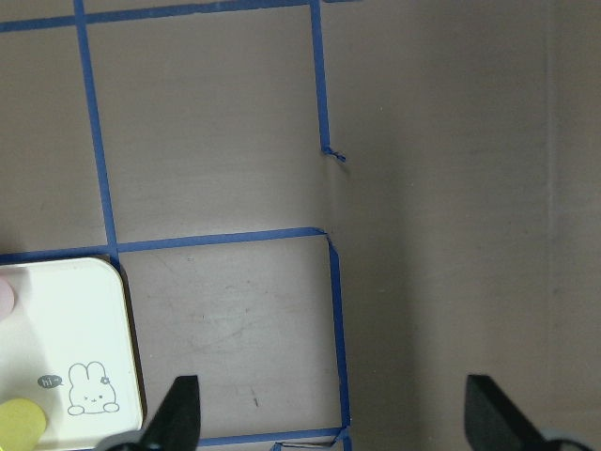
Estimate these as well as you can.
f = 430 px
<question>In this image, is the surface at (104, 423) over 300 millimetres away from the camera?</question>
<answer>yes</answer>
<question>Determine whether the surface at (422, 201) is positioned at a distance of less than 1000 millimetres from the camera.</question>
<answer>yes</answer>
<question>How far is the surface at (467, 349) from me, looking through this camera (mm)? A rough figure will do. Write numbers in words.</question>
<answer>four hundred ninety millimetres</answer>
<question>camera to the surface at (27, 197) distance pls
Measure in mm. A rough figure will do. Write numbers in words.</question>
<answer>four hundred sixty millimetres</answer>
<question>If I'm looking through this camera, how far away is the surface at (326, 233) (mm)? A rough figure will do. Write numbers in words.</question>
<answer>four hundred seventy millimetres</answer>
